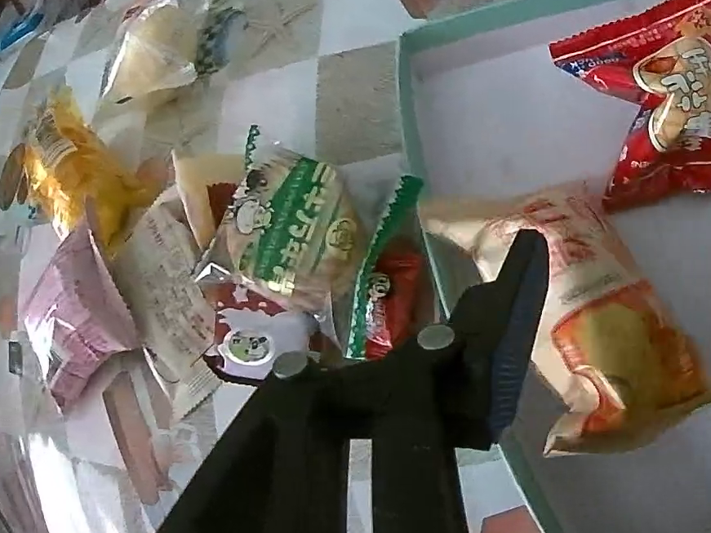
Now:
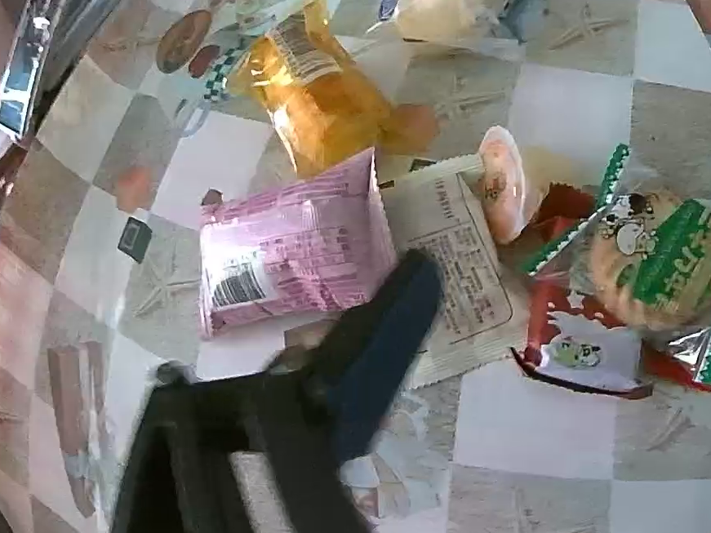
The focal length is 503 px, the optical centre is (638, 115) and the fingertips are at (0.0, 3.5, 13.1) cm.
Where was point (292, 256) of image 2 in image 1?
[57, 316]
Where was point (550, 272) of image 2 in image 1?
[214, 272]
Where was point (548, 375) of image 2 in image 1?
[234, 375]
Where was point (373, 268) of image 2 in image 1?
[108, 308]
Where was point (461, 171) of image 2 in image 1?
[164, 201]
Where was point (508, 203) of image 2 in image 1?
[188, 217]
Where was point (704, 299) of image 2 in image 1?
[320, 261]
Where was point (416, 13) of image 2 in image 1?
[122, 75]
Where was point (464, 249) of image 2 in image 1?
[175, 273]
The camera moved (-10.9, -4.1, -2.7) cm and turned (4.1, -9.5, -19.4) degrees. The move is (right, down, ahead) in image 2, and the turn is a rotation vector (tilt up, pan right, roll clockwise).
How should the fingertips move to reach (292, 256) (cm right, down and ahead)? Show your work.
In image 1: (57, 316)
Lens distortion: too large to triangulate
Depth ≈ 13.9 cm
Right of the camera ≈ -12.0 cm
Down from the camera ≈ 4.9 cm
From the fingertips = (right, down, depth) - fingertips = (-12.0, 4.9, 13.9) - (0.0, 3.5, 13.1) = (-12.0, 1.4, 0.8) cm
Between the fingers? no
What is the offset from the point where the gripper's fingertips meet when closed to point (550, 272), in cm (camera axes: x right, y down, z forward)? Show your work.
In image 1: (214, 272)
Lens distortion: too large to triangulate
Depth ≈ 17.2 cm
Right of the camera ≈ -3.1 cm
Down from the camera ≈ 5.6 cm
From the fingertips = (right, down, depth) - fingertips = (-3.1, 5.6, 17.2) - (0.0, 3.5, 13.1) = (-3.1, 2.1, 4.1) cm
Between the fingers? no
